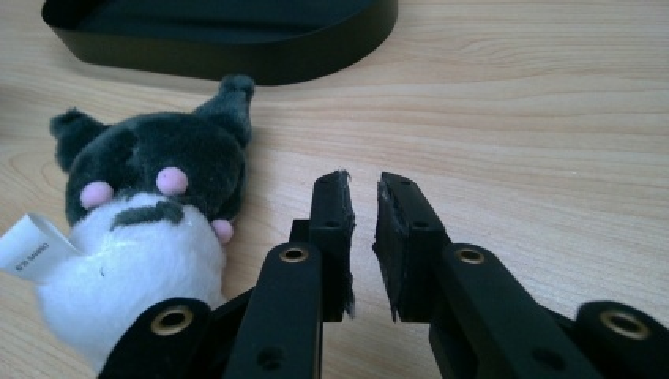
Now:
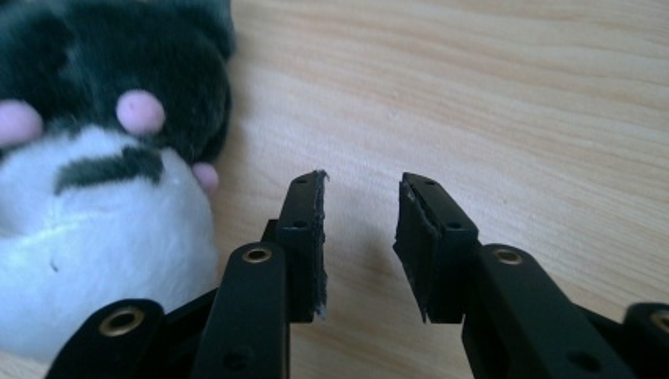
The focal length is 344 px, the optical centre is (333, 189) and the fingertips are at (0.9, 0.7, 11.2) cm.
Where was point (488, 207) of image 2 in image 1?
[472, 239]
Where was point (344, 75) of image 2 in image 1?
[341, 146]
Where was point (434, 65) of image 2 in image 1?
[417, 128]
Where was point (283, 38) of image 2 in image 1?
[293, 127]
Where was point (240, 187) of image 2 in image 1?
[255, 240]
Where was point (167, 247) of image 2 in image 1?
[175, 264]
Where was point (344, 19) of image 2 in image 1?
[342, 106]
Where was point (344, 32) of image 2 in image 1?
[341, 115]
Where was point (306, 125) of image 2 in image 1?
[310, 188]
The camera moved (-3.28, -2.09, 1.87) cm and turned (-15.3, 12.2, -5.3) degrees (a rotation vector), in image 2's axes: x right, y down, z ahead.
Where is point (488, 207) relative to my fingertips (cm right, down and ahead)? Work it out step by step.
In image 1: (472, 239)
Lens distortion: small
Without the rotation = (472, 239) rotated by (15.3, -12.2, 5.3) degrees = (391, 155)
Shift in x = 391 − 488 = -97 px
Pixels from centre = 391 − 333 = 58 px
Depth = (focal length × move right − pixels from centre × move ahead) ÷ shift = (344 × (-3.28) − 58 × 1.87) ÷ (-97) = (-1128.32 − 108.46) ÷ (-97) = -1236.78 ÷ (-97) = 12.8 cm
Right of the camera = (x − centre x) × depth ÷ focal length = (488 − 333) × 12.8 ÷ 344 = 5.8 cm
Down from the camera = (y − centre y) × depth ÷ focal length = (207 − 189) × 12.8 ÷ 344 = 0.7 cm
From the fingertips = (right, down, depth) − fingertips = (5.8, 0.7, 12.8) − (0.9, 0.7, 11.2) = (4.9, 0.0, 1.6) cm
Between the fingers? maybe
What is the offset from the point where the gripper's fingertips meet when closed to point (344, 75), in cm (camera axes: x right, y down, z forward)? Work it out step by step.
In image 1: (341, 146)
Lens distortion: small
Without the rotation = (341, 146) rotated by (15.3, -12.2, 5.3) degrees = (273, 43)
Shift in x = 273 − 344 = -71 px
Pixels from centre = 273 − 333 = -60 px
Depth = (focal length × move right − pixels from centre × move ahead) ÷ shift = (344 × (-3.28) − (-60) × 1.87) ÷ (-71) = (-1128.32 − (-112.2)) ÷ (-71) = -1016.12 ÷ (-71) = 14.3 cm
Right of the camera = (x − centre x) × depth ÷ focal length = (344 − 333) × 14.3 ÷ 344 = 0.5 cm
Down from the camera = (y − centre y) × depth ÷ focal length = (75 − 189) × 14.3 ÷ 344 = -4.7 cm
From the fingertips = (right, down, depth) − fingertips = (0.5, -4.7, 14.3) − (0.9, 0.7, 11.2) = (-0.4, -5.4, 3.1) cm
Between the fingers? no
